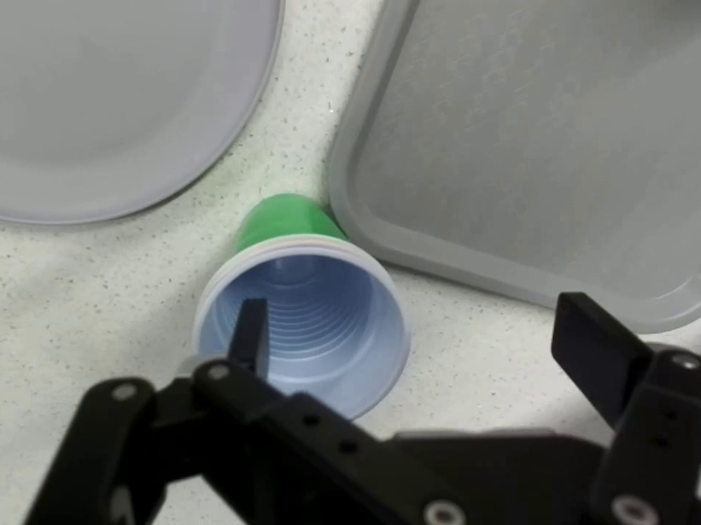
Question: What's the depth to the stacked cups at (307, 321)? Tell me briefly.
Answer: Around 29.4 centimetres.

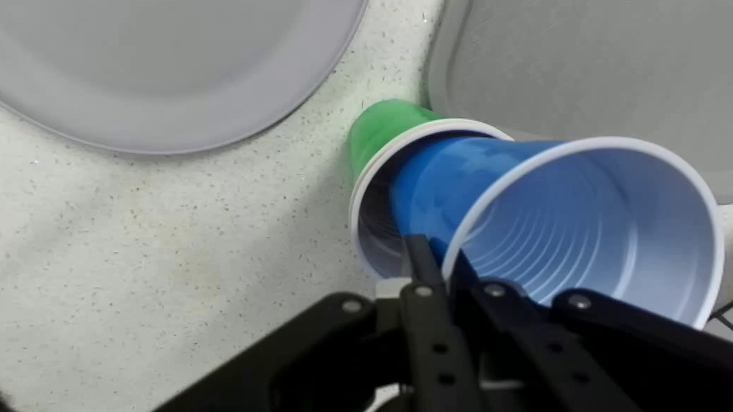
Question: What's the depth to the blue cup at (543, 214)? Tell me briefly.
Answer: Around 21.2 centimetres.

